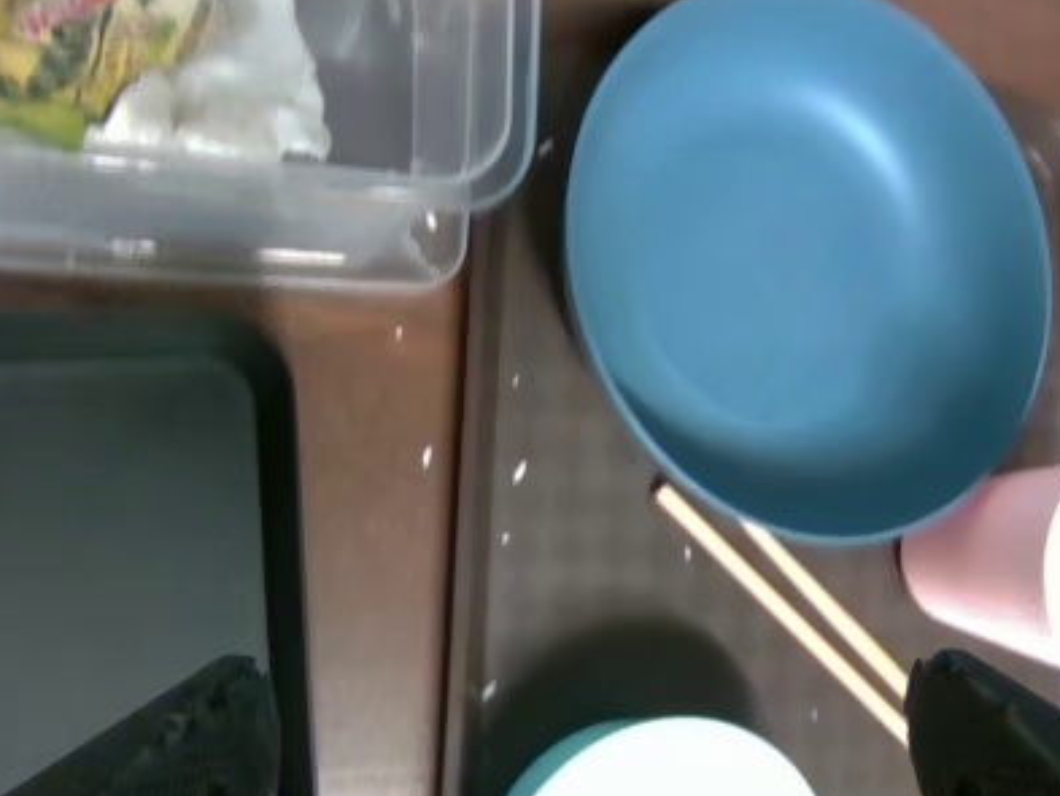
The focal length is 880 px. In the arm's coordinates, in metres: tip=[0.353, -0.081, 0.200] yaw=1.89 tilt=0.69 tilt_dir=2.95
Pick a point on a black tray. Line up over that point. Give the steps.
Black tray: pixel (6, 481)
Where the gripper would land: (342, 572)
Offset right in the image ≈ -0.097 m
Offset up in the image ≈ 0.027 m
Image right, in the arm's axes = (cos(yaw), sin(yaw)) = (cos(1.89), sin(1.89)) = (-0.314, 0.949)
Image up, in the arm's axes = (-sin(yaw), cos(yaw)) = (-0.949, -0.314)
Move = offset right × image right + offset up × image up = -0.097 × (-0.314, 0.949) + 0.027 × (-0.949, -0.314) = (0.005, -0.101) m
New position = tip + move = (0.353, -0.081) + (0.005, -0.101) = (0.358, -0.182) m
Distance to move = √(0.005² + (-0.101)²) = 0.101 m
Lined up to begin with (within 0.02 m)? 0.101 ≥ 0.02, so no
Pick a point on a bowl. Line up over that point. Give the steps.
Bowl: pixel (805, 241)
Where the gripper would land: (342, 572)
Offset right in the image ≈ 0.177 m
Offset up in the image ≈ 0.131 m
Image right, in the arm's axes = (cos(yaw), sin(yaw)) = (cos(1.89), sin(1.89)) = (-0.314, 0.949)
Image up, in the arm's axes = (-sin(yaw), cos(yaw)) = (-0.949, -0.314)
Move = offset right × image right + offset up × image up = 0.177 × (-0.314, 0.949) + 0.131 × (-0.949, -0.314) = (-0.180, 0.127) m
New position = tip + move = (0.353, -0.081) + (-0.180, 0.127) = (0.173, 0.046) m
Distance to move = √((-0.180)² + 0.127²) = 0.220 m
Lined up to begin with (within 0.02 m)? 0.220 ≥ 0.02, so no
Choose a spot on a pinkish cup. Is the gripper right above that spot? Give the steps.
Pinkish cup: pixel (1055, 567)
Where the gripper would land: (342, 572)
Offset right in the image ≈ 0.215 m
Offset up in the image ≈ 0.004 m
Image right, in the arm's axes = (cos(yaw), sin(yaw)) = (cos(1.89), sin(1.89)) = (-0.314, 0.949)
Image up, in the arm's axes = (-sin(yaw), cos(yaw)) = (-0.949, -0.314)
Move = offset right × image right + offset up × image up = 0.215 × (-0.314, 0.949) + 0.004 × (-0.949, -0.314) = (-0.071, 0.203) m
New position = tip + move = (0.353, -0.081) + (-0.071, 0.203) = (0.282, 0.122) m
Distance to move = √((-0.071)² + 0.203²) = 0.215 m
Lined up (within 0.02 m)? 0.215 ≥ 0.02, so no
